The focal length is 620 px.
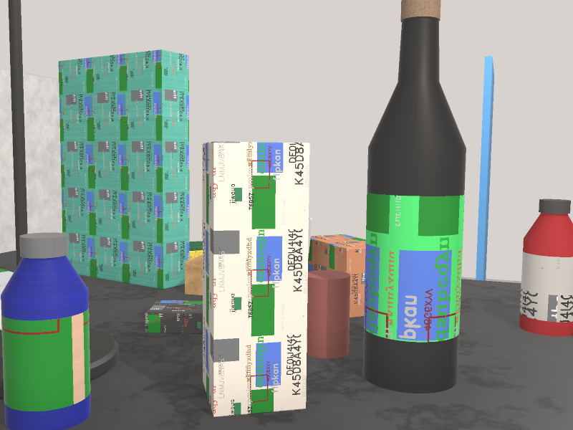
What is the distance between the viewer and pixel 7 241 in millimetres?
2564

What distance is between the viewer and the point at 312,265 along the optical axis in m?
0.76

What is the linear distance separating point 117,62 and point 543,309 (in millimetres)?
610

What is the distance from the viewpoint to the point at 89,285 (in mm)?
843

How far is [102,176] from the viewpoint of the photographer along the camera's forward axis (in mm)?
872

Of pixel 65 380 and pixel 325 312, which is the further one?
pixel 325 312

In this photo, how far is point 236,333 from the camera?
423 millimetres

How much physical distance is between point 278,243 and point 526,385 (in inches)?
9.29

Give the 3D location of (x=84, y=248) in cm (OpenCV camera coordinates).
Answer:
(-29.3, 4.8, 90.3)

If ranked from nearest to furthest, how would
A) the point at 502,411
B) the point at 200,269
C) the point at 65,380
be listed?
the point at 65,380, the point at 502,411, the point at 200,269

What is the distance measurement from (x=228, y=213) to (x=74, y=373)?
0.14 m

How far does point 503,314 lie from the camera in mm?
711

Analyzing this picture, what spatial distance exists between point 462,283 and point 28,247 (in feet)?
2.11

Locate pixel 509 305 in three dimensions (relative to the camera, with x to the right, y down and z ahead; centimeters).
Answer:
(27.1, 11.0, 75.6)

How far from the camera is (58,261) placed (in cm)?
40.6

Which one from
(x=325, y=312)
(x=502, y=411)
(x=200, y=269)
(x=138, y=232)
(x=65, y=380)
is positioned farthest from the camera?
(x=138, y=232)

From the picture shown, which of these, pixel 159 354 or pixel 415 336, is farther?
pixel 159 354

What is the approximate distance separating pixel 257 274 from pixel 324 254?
1.025 feet

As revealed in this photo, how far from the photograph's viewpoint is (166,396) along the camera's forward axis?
1.512ft

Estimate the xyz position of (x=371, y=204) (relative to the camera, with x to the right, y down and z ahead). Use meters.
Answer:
(0.066, -0.008, 0.485)

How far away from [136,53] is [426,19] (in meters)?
0.47

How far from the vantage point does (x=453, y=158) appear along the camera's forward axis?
1.515ft

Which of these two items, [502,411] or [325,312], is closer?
[502,411]
